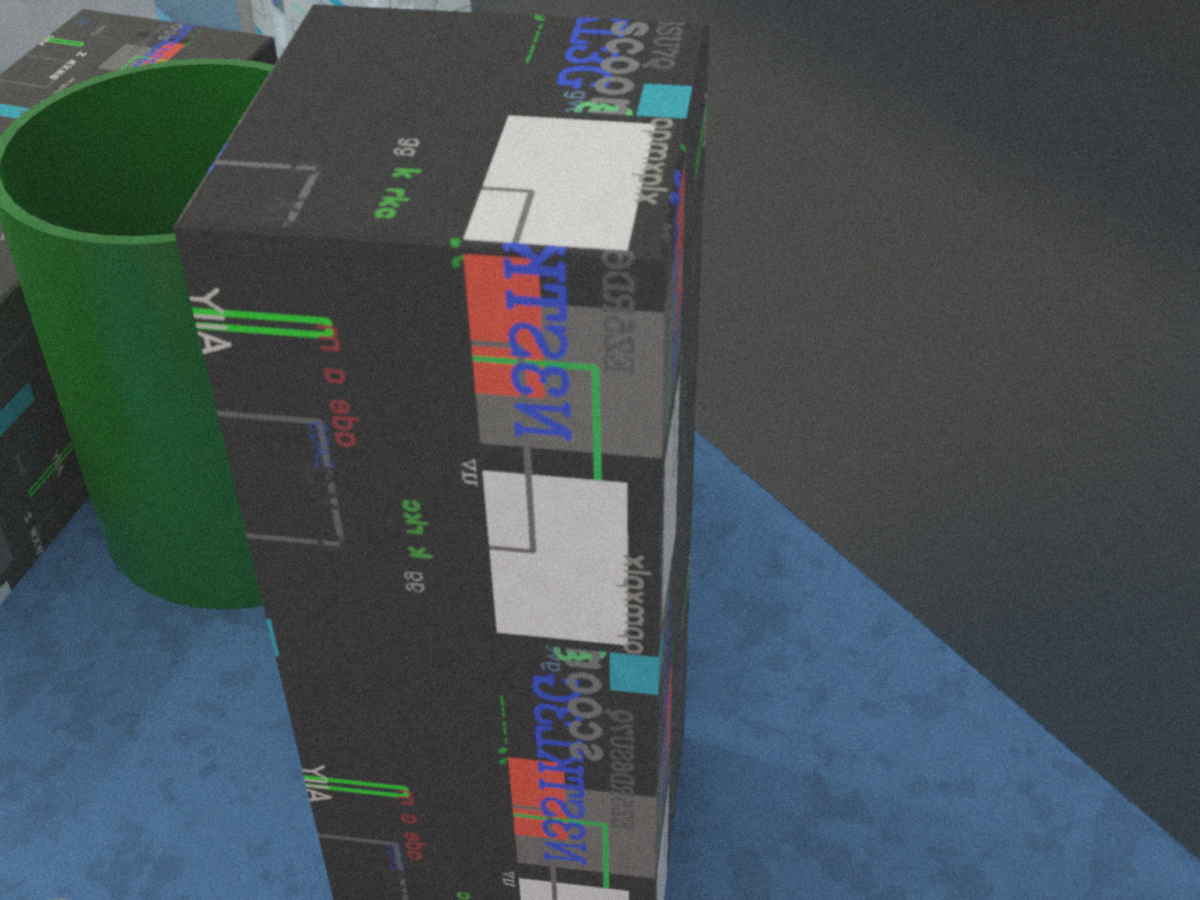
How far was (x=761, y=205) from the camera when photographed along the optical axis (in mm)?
567

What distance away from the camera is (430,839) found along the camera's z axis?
0.963 feet

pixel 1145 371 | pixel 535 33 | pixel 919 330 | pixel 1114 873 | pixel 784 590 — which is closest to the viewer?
pixel 535 33

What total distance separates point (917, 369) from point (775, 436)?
10.4cm

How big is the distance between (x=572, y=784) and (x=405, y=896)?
5.6 cm

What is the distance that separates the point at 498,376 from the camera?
0.701 feet

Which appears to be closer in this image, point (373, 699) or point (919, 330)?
point (373, 699)

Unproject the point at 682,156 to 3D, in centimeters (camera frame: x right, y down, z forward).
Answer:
(1.2, -4.1, 21.5)

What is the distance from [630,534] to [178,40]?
31.7 cm

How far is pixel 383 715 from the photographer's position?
26.9 centimetres

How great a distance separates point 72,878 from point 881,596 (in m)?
0.209

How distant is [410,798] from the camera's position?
11.23 inches

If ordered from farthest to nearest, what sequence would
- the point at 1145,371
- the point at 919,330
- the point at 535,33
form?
the point at 919,330 → the point at 1145,371 → the point at 535,33

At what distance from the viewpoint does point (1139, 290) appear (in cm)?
43.2

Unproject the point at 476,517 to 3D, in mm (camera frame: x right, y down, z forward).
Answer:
(-19, 10, 233)

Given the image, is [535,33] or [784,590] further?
[784,590]

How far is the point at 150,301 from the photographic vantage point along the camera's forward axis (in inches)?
13.16

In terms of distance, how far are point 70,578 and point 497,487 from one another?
0.224 metres

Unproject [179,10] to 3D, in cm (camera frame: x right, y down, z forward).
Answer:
(-68.9, -72.1, 250.6)

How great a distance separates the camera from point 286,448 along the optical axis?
0.229 meters

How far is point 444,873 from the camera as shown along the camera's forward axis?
11.84 inches

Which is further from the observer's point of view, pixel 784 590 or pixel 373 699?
pixel 784 590

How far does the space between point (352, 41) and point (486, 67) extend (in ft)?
0.077
